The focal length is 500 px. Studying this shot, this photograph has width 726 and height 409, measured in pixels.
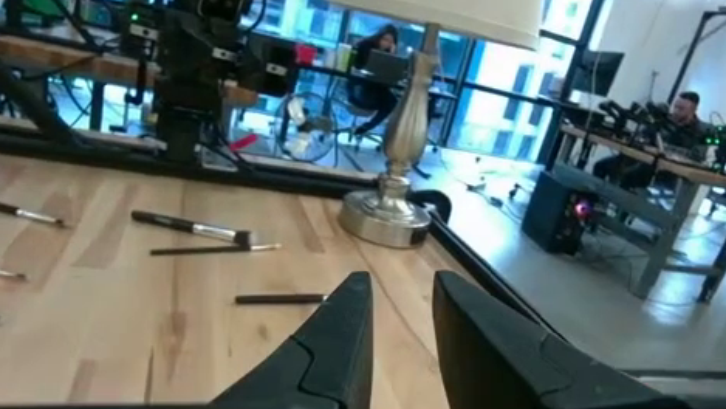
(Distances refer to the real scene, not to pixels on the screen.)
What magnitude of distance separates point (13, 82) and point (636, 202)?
3446 mm

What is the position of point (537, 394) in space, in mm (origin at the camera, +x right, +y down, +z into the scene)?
(21, 23, 60)

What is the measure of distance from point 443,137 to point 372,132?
1084mm

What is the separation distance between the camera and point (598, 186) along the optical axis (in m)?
3.47

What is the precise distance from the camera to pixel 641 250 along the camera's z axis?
3.50 meters

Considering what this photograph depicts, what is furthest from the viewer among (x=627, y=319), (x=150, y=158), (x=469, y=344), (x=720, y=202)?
(x=720, y=202)

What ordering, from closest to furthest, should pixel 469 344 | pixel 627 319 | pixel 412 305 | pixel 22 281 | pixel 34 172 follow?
pixel 469 344 < pixel 22 281 < pixel 412 305 < pixel 34 172 < pixel 627 319

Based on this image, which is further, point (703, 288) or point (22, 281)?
point (703, 288)

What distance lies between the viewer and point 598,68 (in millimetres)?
4085

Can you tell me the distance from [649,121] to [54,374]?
393.1 cm

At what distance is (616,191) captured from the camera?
132.42 inches

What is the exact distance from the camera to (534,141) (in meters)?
5.44

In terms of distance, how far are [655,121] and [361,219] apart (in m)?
3.52

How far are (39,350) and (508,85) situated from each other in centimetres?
546.5

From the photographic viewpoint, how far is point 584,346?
229.1cm

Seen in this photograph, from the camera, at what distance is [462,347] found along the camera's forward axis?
0.09 metres

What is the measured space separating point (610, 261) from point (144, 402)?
3.70m

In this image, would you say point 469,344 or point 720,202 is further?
point 720,202

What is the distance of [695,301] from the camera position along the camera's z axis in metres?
3.19

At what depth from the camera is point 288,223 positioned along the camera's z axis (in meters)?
0.65

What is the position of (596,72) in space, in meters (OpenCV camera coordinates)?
(1.907, -1.078, 4.087)

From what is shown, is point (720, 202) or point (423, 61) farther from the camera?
point (720, 202)

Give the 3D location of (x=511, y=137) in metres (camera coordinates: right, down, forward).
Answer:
(1.615, -0.730, 5.464)
